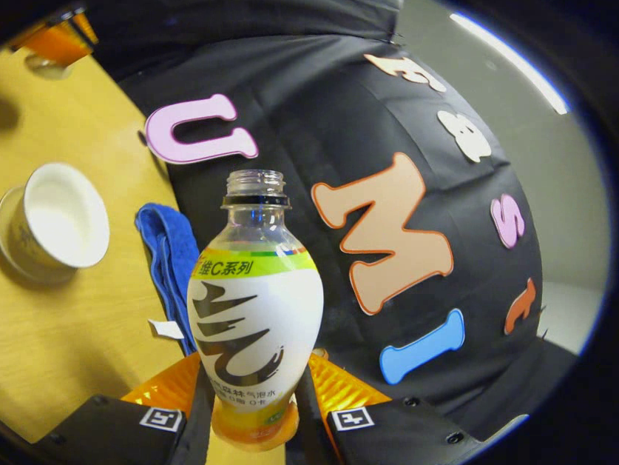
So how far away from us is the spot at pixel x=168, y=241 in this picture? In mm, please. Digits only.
338
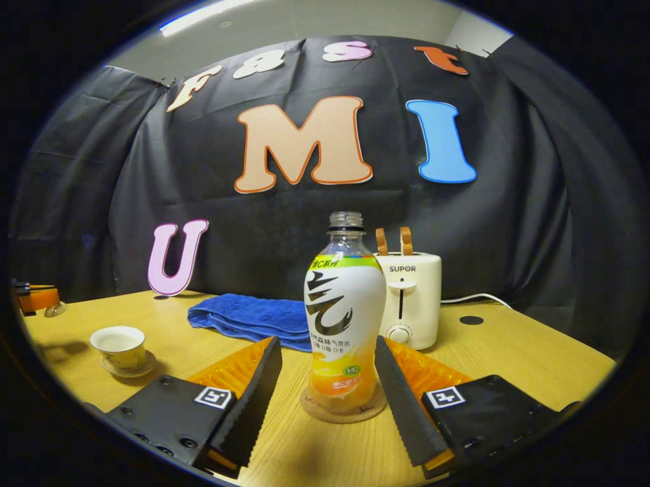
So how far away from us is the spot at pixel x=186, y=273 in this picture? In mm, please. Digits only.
595
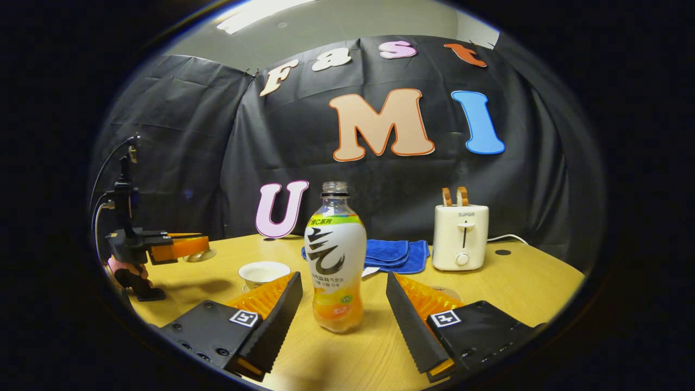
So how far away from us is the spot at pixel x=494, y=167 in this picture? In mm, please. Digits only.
447
